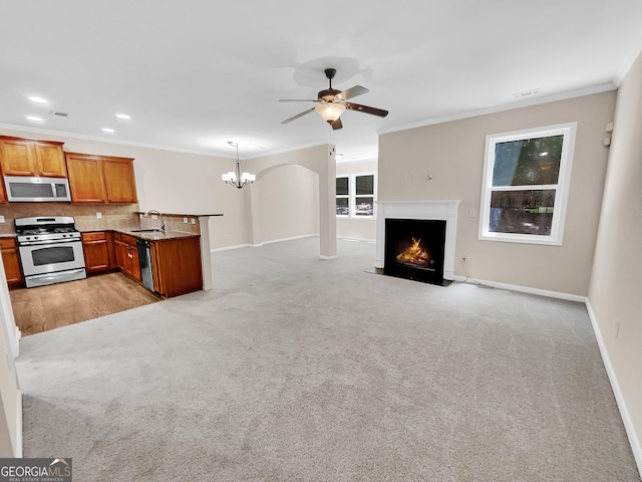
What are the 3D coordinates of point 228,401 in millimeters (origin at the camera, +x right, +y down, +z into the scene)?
(-674, 1162, 1943)

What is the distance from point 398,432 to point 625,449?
129 cm

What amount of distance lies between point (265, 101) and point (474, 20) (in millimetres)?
2570

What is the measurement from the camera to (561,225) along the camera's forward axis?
146 inches

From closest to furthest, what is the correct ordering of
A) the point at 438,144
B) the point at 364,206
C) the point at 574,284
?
the point at 574,284
the point at 438,144
the point at 364,206

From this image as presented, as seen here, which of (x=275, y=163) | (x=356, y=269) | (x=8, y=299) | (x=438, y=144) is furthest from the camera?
(x=275, y=163)

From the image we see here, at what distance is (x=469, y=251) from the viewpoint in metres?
4.55

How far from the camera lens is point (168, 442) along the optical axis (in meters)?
1.60

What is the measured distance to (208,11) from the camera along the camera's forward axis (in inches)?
77.8

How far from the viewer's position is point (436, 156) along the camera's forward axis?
15.3ft

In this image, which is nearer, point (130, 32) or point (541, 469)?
point (541, 469)

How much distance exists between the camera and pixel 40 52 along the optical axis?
2.46 meters

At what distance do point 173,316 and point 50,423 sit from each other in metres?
1.64

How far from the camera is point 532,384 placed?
6.85 feet

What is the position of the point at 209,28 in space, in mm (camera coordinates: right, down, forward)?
(-908, -1722, 2172)

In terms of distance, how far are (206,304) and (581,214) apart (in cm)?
525

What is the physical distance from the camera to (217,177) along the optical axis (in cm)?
759

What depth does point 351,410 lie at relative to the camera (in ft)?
6.04

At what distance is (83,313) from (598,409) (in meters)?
5.26

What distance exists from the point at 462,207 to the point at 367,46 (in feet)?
10.2

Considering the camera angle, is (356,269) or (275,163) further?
(275,163)

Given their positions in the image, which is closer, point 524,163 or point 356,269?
point 524,163

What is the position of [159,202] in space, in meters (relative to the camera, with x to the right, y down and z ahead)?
(-3.90, -0.94, 6.48)
